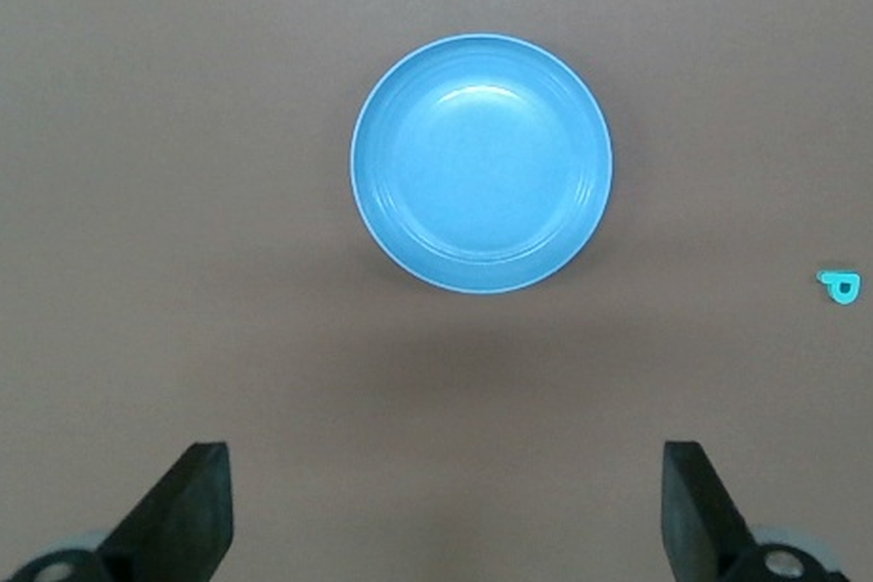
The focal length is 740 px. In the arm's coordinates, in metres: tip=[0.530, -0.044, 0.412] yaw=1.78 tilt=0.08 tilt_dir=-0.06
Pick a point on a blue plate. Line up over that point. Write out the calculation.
Blue plate: pixel (482, 144)
Going straight down, the gripper lands at: (493, 174)
Offset right in the image ~ -0.007 m
Offset up in the image ~ 0.023 m
Image right, in the arm's axes = (cos(yaw), sin(yaw)) = (cos(1.78), sin(1.78)) = (-0.208, 0.978)
Image up, in the arm's axes = (-sin(yaw), cos(yaw)) = (-0.978, -0.208)
Move = offset right * image right + offset up * image up = -0.007 * (-0.208, 0.978) + 0.023 * (-0.978, -0.208) = (-0.021, -0.012) m
New position = tip + move = (0.530, -0.044) + (-0.021, -0.012) = (0.509, -0.056) m
Distance to move = sqrt((-0.021)**2 + (-0.012)**2) = 0.024 m
Lined up to begin with (within 0.02 m)? 0.024 >= 0.02, so no
